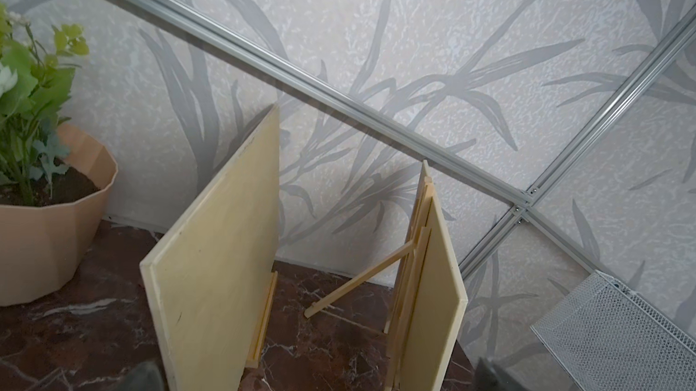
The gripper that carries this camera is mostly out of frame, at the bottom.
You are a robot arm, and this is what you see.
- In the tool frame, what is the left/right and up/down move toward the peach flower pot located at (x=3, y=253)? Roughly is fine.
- 35 centimeters left, 12 centimeters down
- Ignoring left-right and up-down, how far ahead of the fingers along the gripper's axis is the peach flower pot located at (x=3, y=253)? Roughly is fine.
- 22 centimeters
